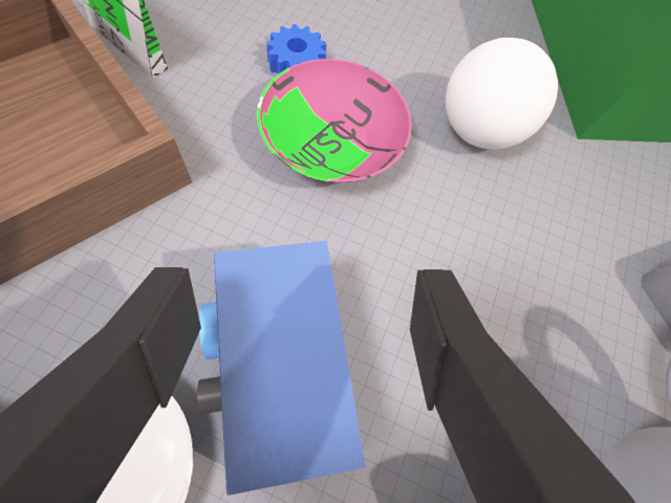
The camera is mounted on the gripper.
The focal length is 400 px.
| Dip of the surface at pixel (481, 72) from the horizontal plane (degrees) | 48 deg |
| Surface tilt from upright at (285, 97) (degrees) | 47 deg |
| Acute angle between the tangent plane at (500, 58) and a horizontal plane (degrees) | 24 deg |
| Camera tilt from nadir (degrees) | 24 deg |
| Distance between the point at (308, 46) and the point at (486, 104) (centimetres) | 11 centimetres |
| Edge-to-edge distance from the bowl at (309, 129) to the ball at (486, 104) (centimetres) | 2 centimetres |
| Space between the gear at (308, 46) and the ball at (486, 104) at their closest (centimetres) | 7 centimetres |
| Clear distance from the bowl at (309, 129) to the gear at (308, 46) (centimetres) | 1 centimetre |
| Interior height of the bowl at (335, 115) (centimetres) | 2 centimetres |
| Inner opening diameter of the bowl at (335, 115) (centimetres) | 8 centimetres |
